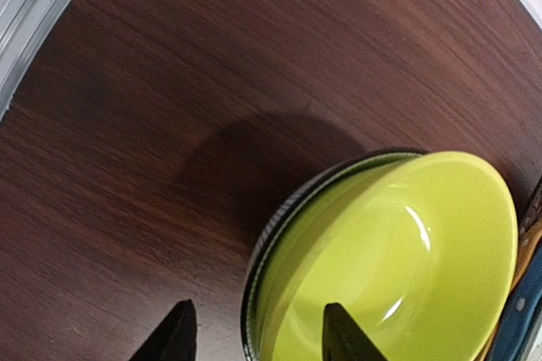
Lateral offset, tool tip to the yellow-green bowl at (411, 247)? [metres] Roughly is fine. 0.07 m to the right
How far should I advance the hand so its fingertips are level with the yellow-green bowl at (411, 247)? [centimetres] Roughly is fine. approximately 4 cm
